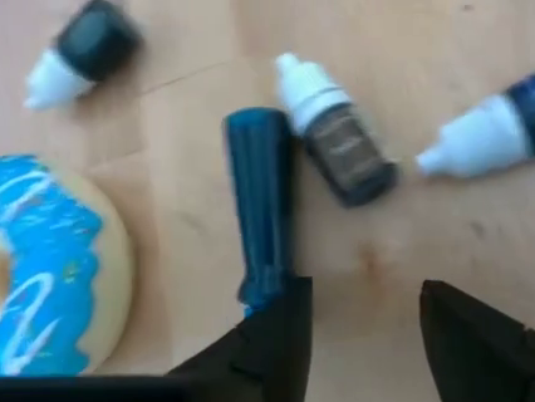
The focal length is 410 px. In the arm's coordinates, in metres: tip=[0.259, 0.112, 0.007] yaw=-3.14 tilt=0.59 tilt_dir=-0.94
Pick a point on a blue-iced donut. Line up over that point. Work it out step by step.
Blue-iced donut: at (27, 254)
Going straight down, the gripper lands at: (378, 289)
Offset right in the picture ~ -0.100 m
Offset up in the picture ~ 0.009 m
Picture right, in the arm's axes = (cos(yaw), sin(yaw)) = (cos(-3.14), sin(-3.14)) = (-1.000, -0.002)
Picture up, in the arm's axes = (-sin(yaw), cos(yaw)) = (0.002, -1.000)
Move = offset right * picture right + offset up * picture up = -0.100 * (-1.000, -0.002) + 0.009 * (0.002, -1.000) = (0.100, -0.009) m
Target = tip + move = (0.259, 0.112) + (0.100, -0.009) = (0.359, 0.103) m
Length of the move = sqrt(0.100**2 + (-0.009)**2) = 0.100 m
Lined up already (within 0.02 m)? 0.100 >= 0.02, so no
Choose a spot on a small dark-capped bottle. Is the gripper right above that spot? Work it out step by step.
Small dark-capped bottle: at (356, 168)
Going straight down, the gripper lands at: (378, 289)
Offset right in the picture ~ -0.003 m
Offset up in the picture ~ 0.034 m
Picture right, in the arm's axes = (cos(yaw), sin(yaw)) = (cos(-3.14), sin(-3.14)) = (-1.000, -0.002)
Picture up, in the arm's axes = (-sin(yaw), cos(yaw)) = (0.002, -1.000)
Move = offset right * picture right + offset up * picture up = -0.003 * (-1.000, -0.002) + 0.034 * (0.002, -1.000) = (0.003, -0.034) m
Target = tip + move = (0.259, 0.112) + (0.003, -0.034) = (0.262, 0.078) m
Length of the move = sqrt(0.003**2 + (-0.034)**2) = 0.034 m
Lined up (within 0.02 m)? 0.034 >= 0.02, so no
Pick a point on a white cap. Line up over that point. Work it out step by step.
White cap: at (312, 93)
Going straight down, the gripper lands at: (378, 289)
Offset right in the picture ~ -0.016 m
Offset up in the picture ~ 0.057 m
Picture right, in the arm's axes = (cos(yaw), sin(yaw)) = (cos(-3.14), sin(-3.14)) = (-1.000, -0.002)
Picture up, in the arm's axes = (-sin(yaw), cos(yaw)) = (0.002, -1.000)
Move = offset right * picture right + offset up * picture up = -0.016 * (-1.000, -0.002) + 0.057 * (0.002, -1.000) = (0.016, -0.057) m
Target = tip + move = (0.259, 0.112) + (0.016, -0.057) = (0.275, 0.055) m
Length of the move = sqrt(0.016**2 + (-0.057)**2) = 0.059 m
Lined up already (within 0.02 m)? 0.059 >= 0.02, so no
